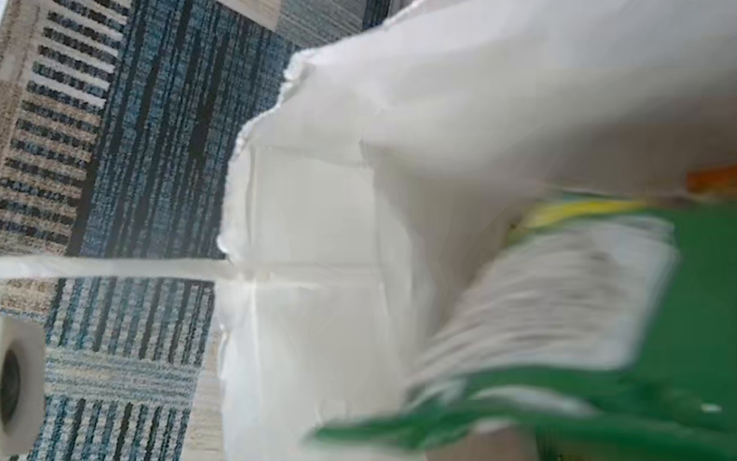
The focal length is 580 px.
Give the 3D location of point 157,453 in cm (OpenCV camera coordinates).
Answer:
(-18.8, 18.3, 50.8)

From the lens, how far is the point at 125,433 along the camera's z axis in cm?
48.8

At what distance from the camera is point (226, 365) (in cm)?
16.0

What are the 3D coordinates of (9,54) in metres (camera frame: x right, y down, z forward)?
(-0.282, -0.129, 0.419)

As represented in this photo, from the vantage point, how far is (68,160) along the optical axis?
1.476ft

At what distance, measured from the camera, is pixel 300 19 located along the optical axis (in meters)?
0.602

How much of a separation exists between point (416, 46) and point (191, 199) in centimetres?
41.8

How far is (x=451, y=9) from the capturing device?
0.134 m

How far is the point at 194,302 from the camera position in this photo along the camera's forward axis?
0.528 meters

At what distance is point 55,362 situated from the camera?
0.448 meters

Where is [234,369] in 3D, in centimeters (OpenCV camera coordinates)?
(-3.8, 3.5, 15.9)

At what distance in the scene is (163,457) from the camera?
0.511m

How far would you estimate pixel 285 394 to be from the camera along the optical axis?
15.7 cm
